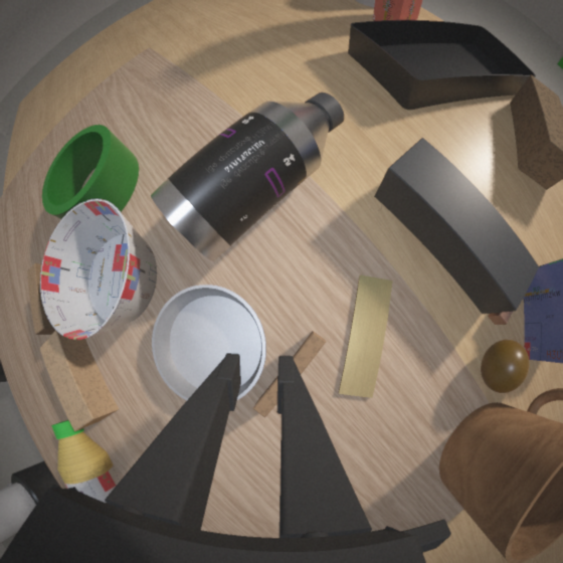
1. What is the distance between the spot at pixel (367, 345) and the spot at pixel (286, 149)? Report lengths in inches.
5
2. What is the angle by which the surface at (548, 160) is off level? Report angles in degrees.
90
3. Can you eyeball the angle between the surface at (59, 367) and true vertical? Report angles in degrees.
90
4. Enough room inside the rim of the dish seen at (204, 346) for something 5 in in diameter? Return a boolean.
false
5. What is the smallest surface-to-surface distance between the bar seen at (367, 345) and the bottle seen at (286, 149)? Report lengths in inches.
3
